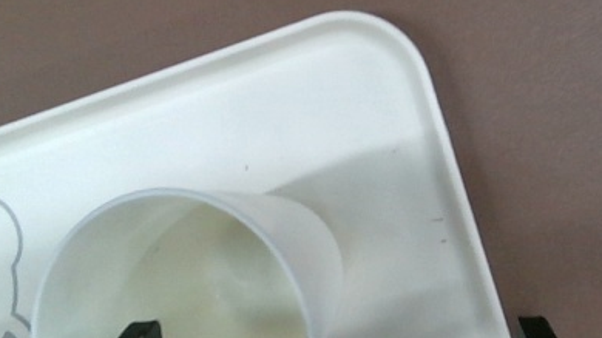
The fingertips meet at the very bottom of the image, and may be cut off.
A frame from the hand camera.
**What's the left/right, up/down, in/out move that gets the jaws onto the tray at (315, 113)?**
Left: 1.3 centimetres; up: 5.1 centimetres; forward: 7.3 centimetres.

